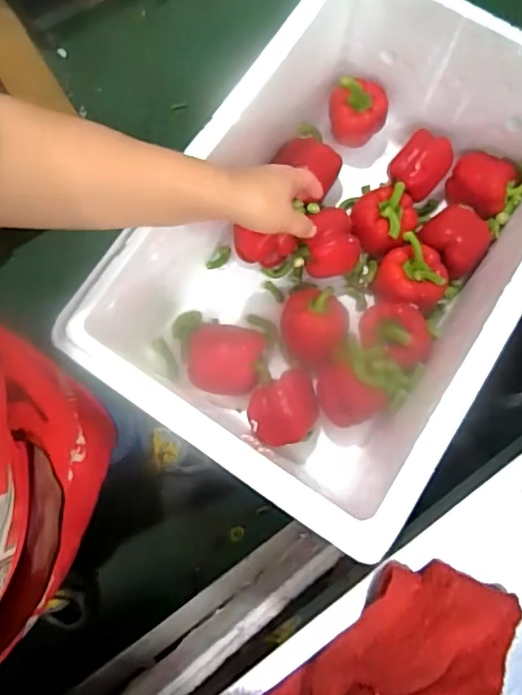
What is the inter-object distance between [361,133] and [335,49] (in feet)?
0.347

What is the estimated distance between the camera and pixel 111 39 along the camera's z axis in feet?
4.431

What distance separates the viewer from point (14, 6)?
1.224 meters

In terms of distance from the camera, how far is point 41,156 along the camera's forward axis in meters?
0.369

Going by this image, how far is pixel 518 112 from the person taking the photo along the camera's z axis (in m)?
0.592

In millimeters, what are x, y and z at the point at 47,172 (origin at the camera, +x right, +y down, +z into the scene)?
(-148, -128, 376)

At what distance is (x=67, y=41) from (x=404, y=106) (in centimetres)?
104.2

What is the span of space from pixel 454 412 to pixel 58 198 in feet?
1.207

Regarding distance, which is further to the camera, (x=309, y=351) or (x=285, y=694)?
(x=309, y=351)

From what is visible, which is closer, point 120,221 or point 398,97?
point 120,221

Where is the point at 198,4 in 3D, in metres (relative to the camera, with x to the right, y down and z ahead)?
(-0.166, -0.959, 1.396)

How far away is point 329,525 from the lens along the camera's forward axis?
0.471m

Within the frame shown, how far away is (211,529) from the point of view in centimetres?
124.5

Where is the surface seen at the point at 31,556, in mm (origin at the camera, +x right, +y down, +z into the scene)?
(-189, 166, 488)

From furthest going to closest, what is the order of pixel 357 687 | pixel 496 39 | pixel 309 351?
pixel 309 351
pixel 496 39
pixel 357 687

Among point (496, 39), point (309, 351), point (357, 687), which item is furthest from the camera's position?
point (309, 351)

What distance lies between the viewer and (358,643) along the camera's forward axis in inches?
17.87

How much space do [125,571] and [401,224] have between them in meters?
0.978

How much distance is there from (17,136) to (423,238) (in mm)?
483

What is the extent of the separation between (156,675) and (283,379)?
59.1 centimetres

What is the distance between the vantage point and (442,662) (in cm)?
45.9

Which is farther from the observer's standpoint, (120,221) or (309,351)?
(309,351)

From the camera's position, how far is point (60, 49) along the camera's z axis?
4.336ft
